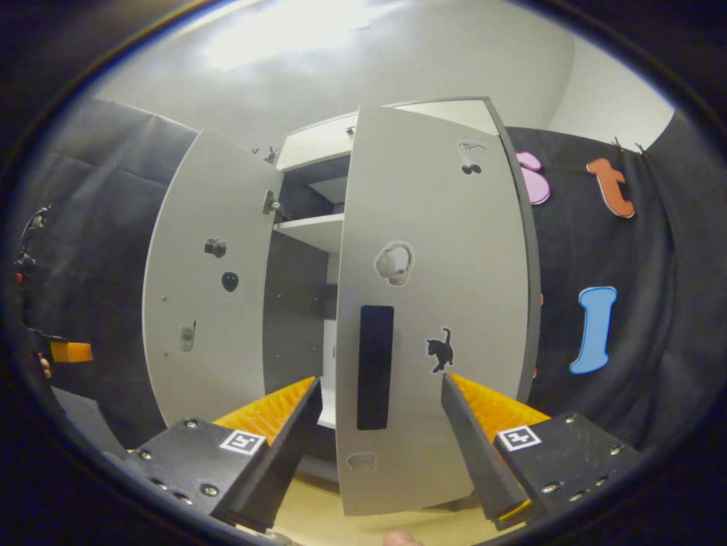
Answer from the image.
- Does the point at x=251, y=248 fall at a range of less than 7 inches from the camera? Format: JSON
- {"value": false}
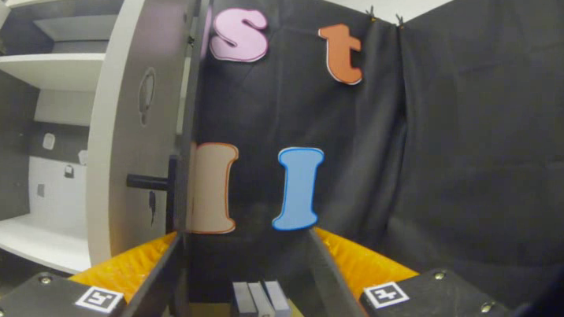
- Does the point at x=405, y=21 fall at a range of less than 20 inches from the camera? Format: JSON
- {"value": false}
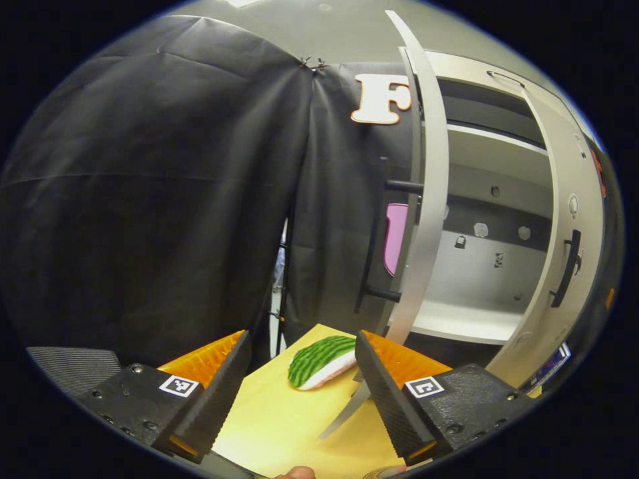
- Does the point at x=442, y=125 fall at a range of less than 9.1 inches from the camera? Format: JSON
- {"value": true}
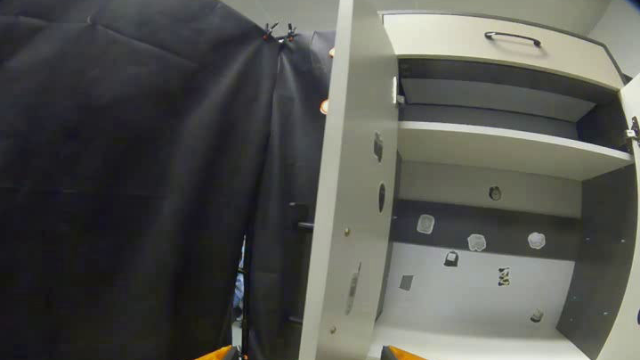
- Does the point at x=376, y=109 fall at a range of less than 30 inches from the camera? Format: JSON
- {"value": true}
